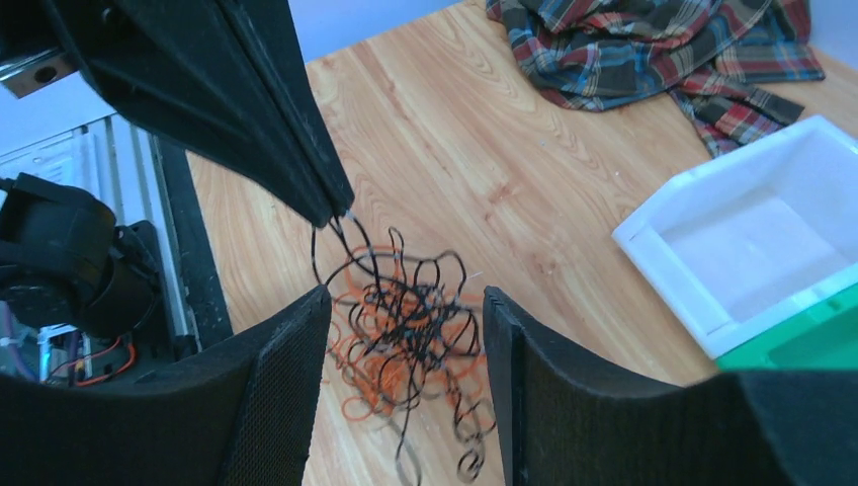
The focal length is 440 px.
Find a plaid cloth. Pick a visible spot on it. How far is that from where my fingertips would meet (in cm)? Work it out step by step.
Where the fingertips would meet: at (407, 297), depth ≈ 14.9 cm
Plaid cloth: at (606, 53), depth ≈ 48.2 cm
Forward = object depth − fingertip depth = 48.2 − 14.9 = 33.3 cm
Right of the fingertips ≈ 20.9 cm
Down from the fingertips ≈ -22.8 cm
Distance = √(forward² + right² + down²) = √(33.3² + 20.9² + (-22.8)²) = 45.4 cm
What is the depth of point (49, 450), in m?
0.041
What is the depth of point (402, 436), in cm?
32.7
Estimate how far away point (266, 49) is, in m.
0.113
